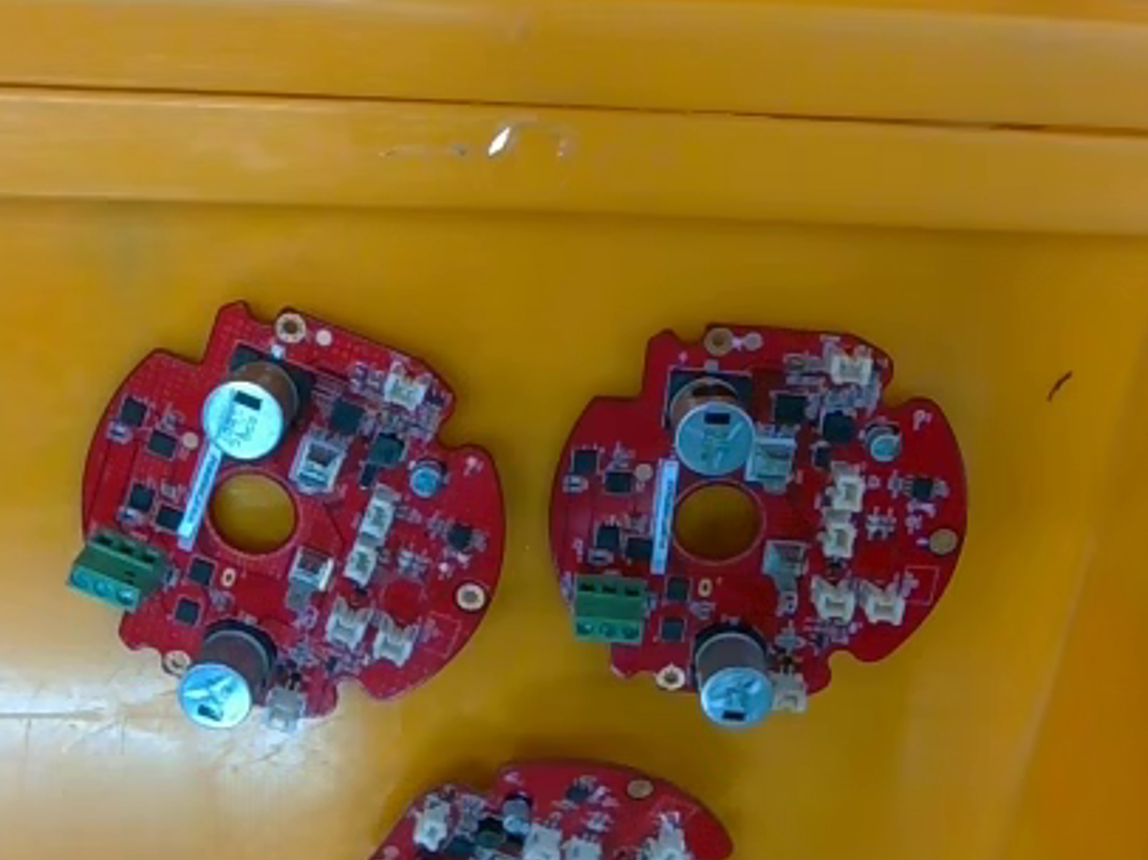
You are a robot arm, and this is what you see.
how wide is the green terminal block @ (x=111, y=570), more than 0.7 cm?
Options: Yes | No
Yes
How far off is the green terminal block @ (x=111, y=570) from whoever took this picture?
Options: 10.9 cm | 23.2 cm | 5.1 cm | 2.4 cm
23.2 cm
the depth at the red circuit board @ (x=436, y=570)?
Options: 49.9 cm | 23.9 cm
23.9 cm
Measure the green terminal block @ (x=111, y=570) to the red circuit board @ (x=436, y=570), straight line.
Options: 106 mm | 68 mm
68 mm
